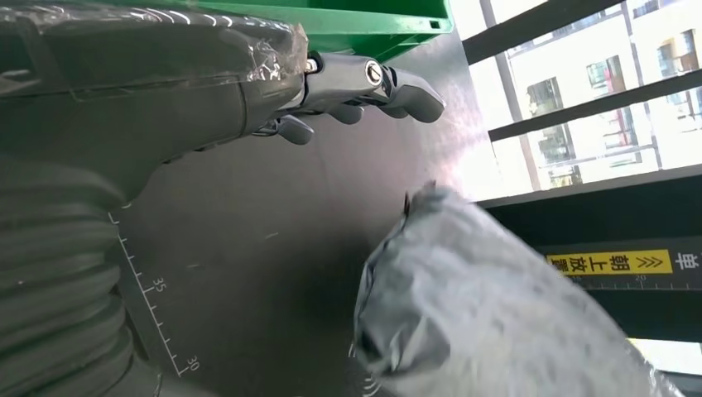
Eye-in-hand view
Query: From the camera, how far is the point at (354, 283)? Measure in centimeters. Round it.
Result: The point at (354, 283) sits about 30 centimetres away.
